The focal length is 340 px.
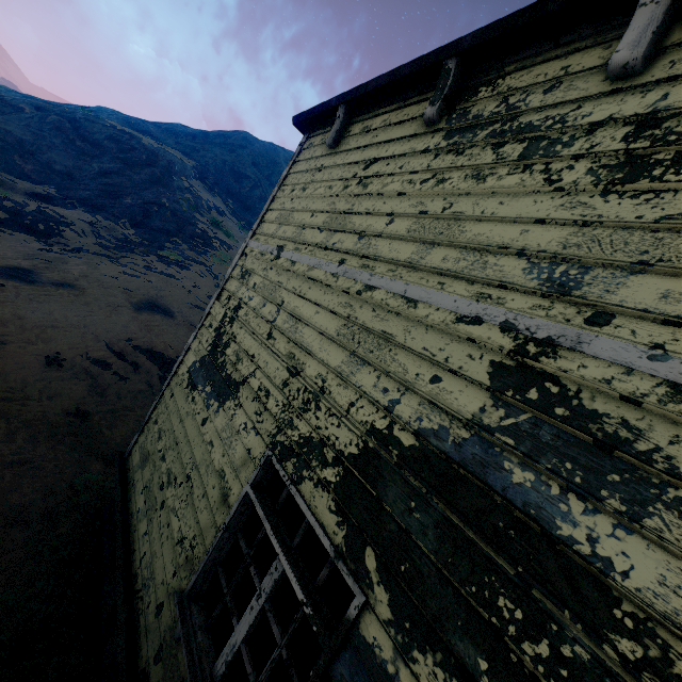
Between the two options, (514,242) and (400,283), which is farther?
(400,283)

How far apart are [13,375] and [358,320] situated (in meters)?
8.69

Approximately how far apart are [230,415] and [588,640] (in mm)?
3181

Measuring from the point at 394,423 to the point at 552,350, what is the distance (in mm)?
967

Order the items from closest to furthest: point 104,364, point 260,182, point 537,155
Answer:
point 537,155
point 104,364
point 260,182

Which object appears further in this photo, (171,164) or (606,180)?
(171,164)

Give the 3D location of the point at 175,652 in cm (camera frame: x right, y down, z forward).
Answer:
(-134, 253, 277)

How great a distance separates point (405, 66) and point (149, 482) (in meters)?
5.65

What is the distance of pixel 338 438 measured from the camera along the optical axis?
240 cm

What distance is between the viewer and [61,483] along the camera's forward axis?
5730 millimetres

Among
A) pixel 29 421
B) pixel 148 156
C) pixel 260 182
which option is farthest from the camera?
pixel 260 182

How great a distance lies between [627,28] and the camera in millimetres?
2053

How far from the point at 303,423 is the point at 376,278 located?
132 cm

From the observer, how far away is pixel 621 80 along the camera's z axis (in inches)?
76.7

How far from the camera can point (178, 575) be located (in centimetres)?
316

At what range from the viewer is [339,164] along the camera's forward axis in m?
4.15

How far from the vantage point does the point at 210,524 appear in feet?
10.2

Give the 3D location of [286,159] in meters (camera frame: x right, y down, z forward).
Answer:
(-7.38, -24.44, 45.88)

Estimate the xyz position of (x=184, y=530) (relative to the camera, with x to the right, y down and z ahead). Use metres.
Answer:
(-1.56, 1.89, 3.40)

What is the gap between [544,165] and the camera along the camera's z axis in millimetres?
2105

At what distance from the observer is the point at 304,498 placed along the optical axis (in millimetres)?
2408

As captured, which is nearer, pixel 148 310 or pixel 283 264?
pixel 283 264

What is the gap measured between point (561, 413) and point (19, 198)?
24538 millimetres
